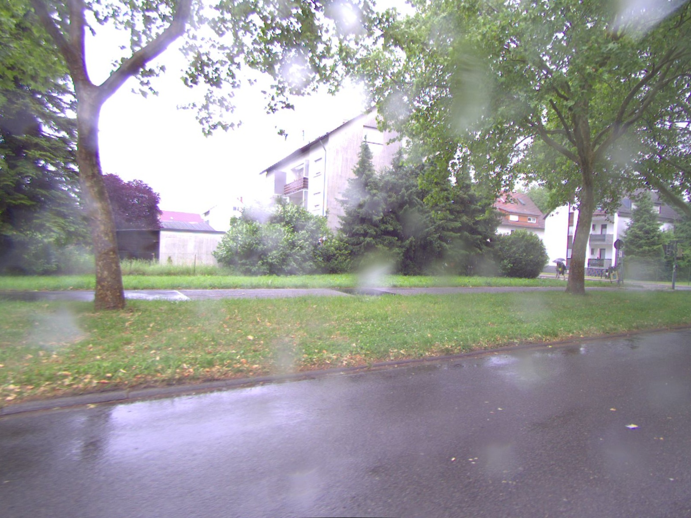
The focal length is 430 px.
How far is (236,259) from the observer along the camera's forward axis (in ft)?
81.1

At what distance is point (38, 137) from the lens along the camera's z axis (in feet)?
57.5

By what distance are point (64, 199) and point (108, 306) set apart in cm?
1372

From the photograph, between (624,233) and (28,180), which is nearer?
(28,180)

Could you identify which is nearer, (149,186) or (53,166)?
(53,166)

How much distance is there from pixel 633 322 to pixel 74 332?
11514mm

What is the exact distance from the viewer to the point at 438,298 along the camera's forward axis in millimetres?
12259

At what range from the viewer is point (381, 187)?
3079 centimetres

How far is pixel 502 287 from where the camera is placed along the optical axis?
17716 millimetres

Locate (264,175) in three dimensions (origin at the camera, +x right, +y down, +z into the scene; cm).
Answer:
(-968, -952, 5097)

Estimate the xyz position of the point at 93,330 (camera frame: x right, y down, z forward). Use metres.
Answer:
(-3.71, 1.02, 6.32)

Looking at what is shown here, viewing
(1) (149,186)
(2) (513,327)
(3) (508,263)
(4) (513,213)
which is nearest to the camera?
(2) (513,327)

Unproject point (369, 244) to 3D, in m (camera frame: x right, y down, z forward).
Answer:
(1.74, -0.97, 30.18)

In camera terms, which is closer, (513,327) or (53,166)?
(513,327)

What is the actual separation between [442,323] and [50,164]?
18.0 m

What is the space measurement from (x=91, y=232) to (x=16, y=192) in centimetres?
1352

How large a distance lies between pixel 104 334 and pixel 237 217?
19751 millimetres

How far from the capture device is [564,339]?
8309mm

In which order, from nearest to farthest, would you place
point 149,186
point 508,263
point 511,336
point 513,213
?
point 511,336 < point 508,263 < point 149,186 < point 513,213

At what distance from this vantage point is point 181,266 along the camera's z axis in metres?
22.6

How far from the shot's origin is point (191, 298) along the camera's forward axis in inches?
379

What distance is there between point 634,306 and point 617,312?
2.53 metres

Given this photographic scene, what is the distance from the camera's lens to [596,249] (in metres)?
51.5
